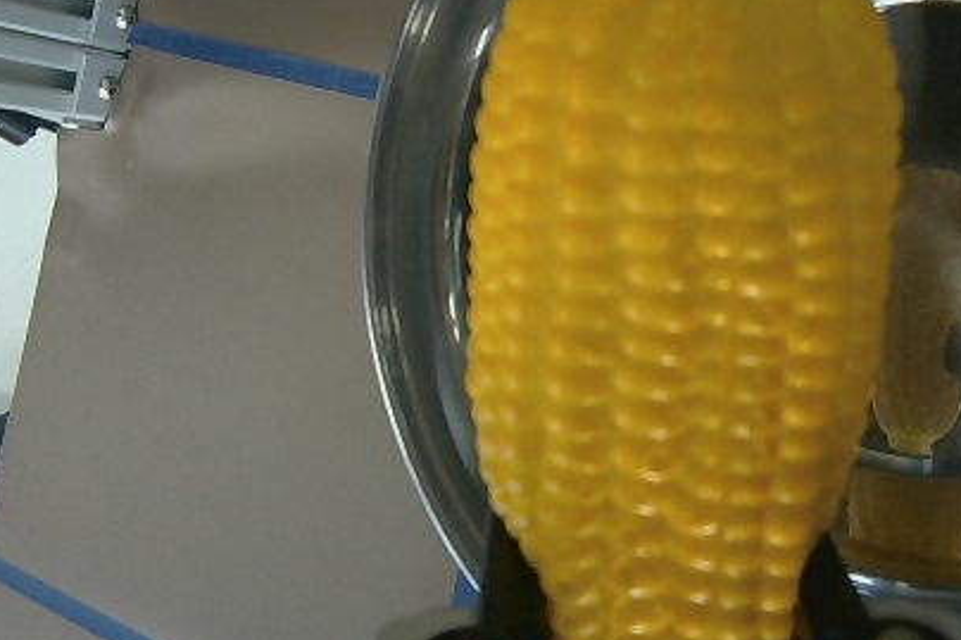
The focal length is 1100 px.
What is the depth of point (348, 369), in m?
0.422
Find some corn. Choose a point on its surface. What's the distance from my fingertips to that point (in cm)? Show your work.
Where the fingertips would meet: pixel (648, 558), depth ≈ 16.0 cm
Corn: pixel (686, 153), depth ≈ 11.3 cm
Ahead = object depth - fingertip depth = 11.3 - 16.0 = -4.7 cm
Right of the fingertips ≈ 0.0 cm
Down from the fingertips ≈ -5.9 cm
Total distance = sqrt(ahead^2 + right^2 + down^2) = sqrt((-4.7)^2 + 0.0^2 + (-5.9)^2) = 7.5 cm
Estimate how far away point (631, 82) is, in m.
0.115
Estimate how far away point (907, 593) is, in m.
0.288
